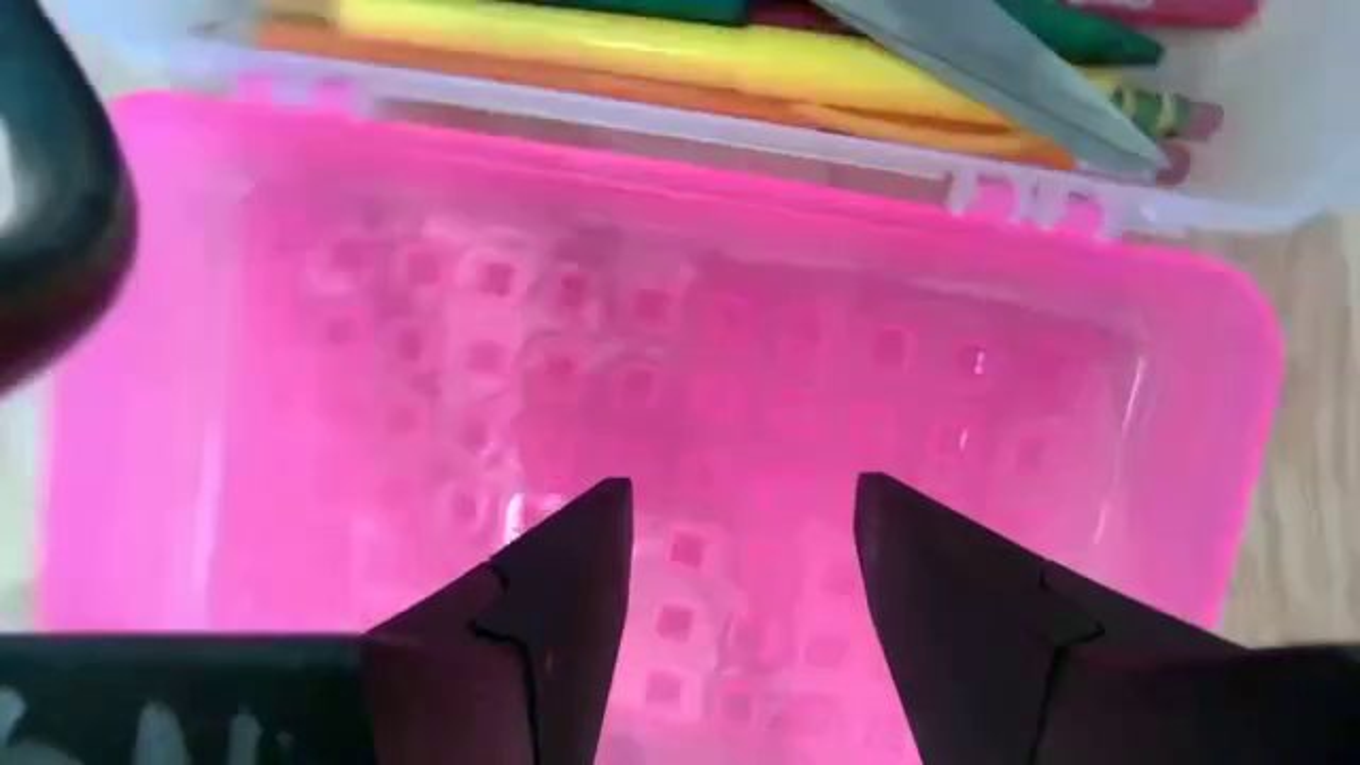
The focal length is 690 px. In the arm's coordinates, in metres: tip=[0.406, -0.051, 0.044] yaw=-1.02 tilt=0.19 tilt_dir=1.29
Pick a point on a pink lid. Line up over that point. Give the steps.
Pink lid: at (636, 383)
Spot straight below the gripper: (757, 438)
Gap right in the image: about -0.027 m
Gap up in the image: about 0.012 m
Image right, in the arm's axes = (cos(yaw), sin(yaw)) = (cos(-1.02), sin(-1.02)) = (0.523, -0.852)
Image up, in the arm's axes = (-sin(yaw), cos(yaw)) = (0.852, 0.523)
Move = gap right * image right + gap up * image up = -0.027 * (0.523, -0.852) + 0.012 * (0.852, 0.523) = (-0.004, 0.029) m
Target = tip + move = (0.406, -0.051) + (-0.004, 0.029) = (0.402, -0.022) m
Length of the move = sqrt((-0.004)^2 + 0.029^2) = 0.029 m
Lined up to begin with (within 0.02 m)? 0.029 >= 0.02, so no
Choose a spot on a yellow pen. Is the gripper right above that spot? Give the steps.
Yellow pen: at (702, 43)
Spot straight below the gripper: (757, 438)
Gap right in the image: about -0.012 m
Gap up in the image: about 0.079 m
Image right, in the arm's axes = (cos(yaw), sin(yaw)) = (cos(-1.02), sin(-1.02)) = (0.523, -0.852)
Image up, in the arm's axes = (-sin(yaw), cos(yaw)) = (0.852, 0.523)
Move = gap right * image right + gap up * image up = -0.012 * (0.523, -0.852) + 0.079 * (0.852, 0.523) = (0.061, 0.052) m
Target = tip + move = (0.406, -0.051) + (0.061, 0.052) = (0.467, 0.001) m
Length of the move = sqrt(0.061^2 + 0.052^2) = 0.080 m
Lined up (within 0.02 m)? 0.080 >= 0.02, so no
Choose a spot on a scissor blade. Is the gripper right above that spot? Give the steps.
Scissor blade: at (999, 77)
Spot straight below the gripper: (757, 438)
Gap right in the image: about 0.043 m
Gap up in the image: about 0.071 m
Image right, in the arm's axes = (cos(yaw), sin(yaw)) = (cos(-1.02), sin(-1.02)) = (0.523, -0.852)
Image up, in the arm's axes = (-sin(yaw), cos(yaw)) = (0.852, 0.523)
Move = gap right * image right + gap up * image up = 0.043 * (0.523, -0.852) + 0.071 * (0.852, 0.523) = (0.083, 0.000) m
Target = tip + move = (0.406, -0.051) + (0.083, 0.000) = (0.489, -0.051) m
Length of the move = sqrt(0.083^2 + 0.000^2) = 0.083 m
Lined up (within 0.02 m)? 0.083 >= 0.02, so no
